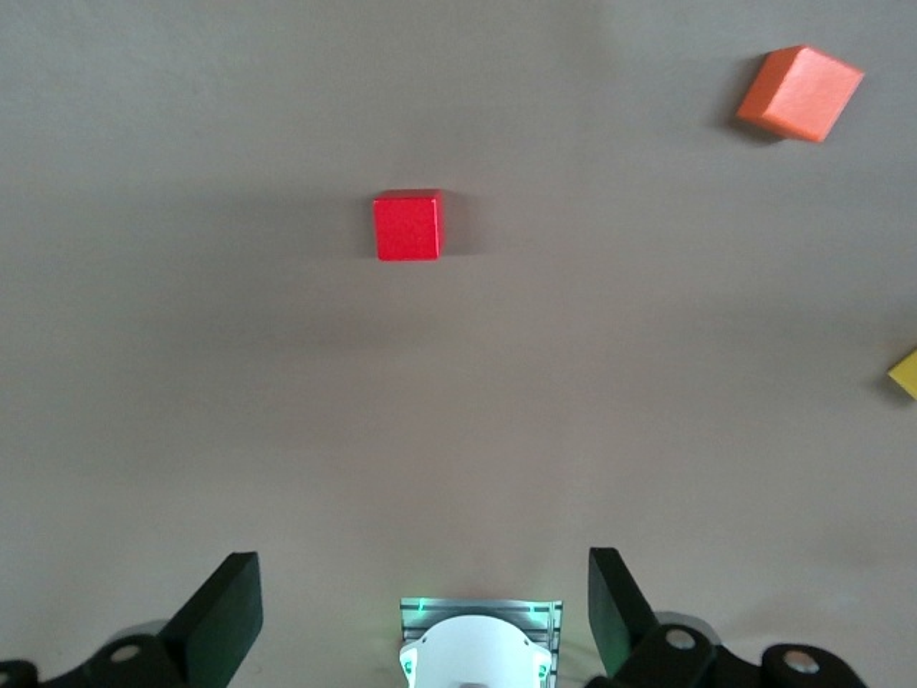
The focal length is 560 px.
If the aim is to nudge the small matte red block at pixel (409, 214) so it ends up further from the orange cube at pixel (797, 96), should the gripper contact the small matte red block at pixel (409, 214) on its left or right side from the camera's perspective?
Right
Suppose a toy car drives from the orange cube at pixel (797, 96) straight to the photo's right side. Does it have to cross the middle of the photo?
No
